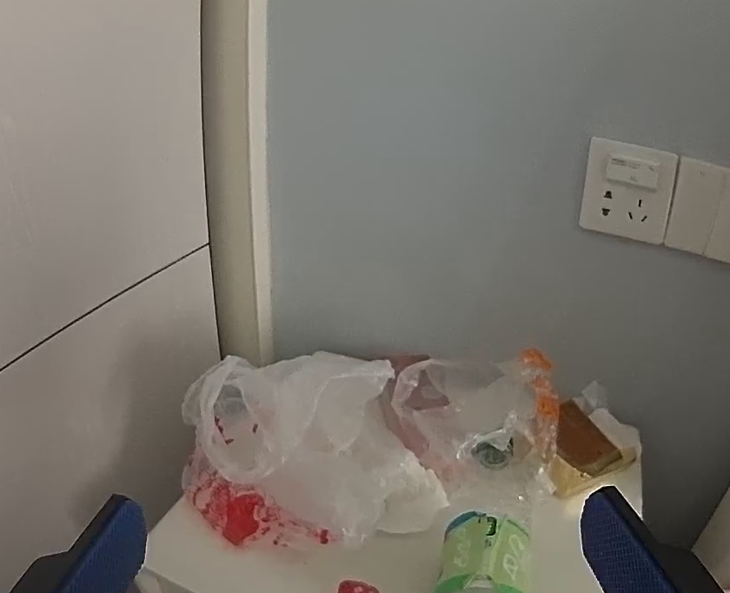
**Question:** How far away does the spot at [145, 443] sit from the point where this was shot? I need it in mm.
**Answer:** 527

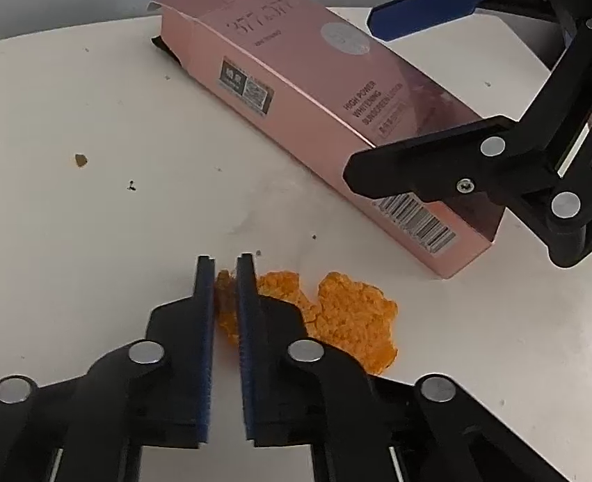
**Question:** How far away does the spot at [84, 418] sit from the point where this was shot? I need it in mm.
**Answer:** 60

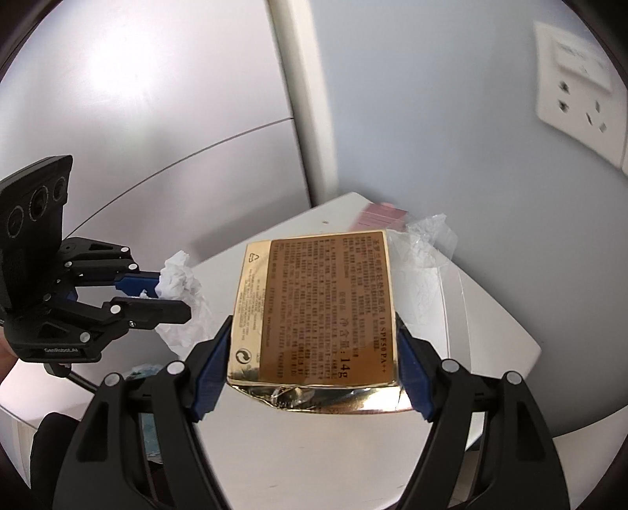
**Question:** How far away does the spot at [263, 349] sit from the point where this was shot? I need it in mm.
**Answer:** 96

